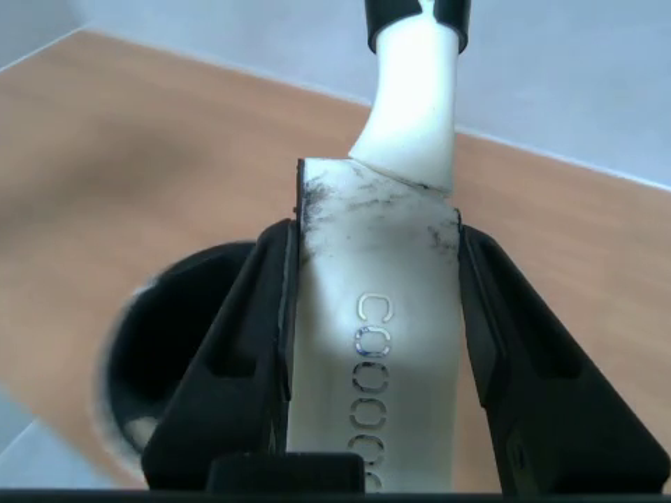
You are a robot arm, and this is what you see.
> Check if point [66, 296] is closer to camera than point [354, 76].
yep
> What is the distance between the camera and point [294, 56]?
~73.0 centimeters
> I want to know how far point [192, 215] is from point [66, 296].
~18.1 centimeters
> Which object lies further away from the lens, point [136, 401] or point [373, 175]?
point [136, 401]
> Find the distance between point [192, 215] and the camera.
~61.7 centimeters
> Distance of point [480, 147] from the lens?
~62.1 centimeters
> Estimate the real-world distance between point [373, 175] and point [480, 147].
~51.4 centimeters
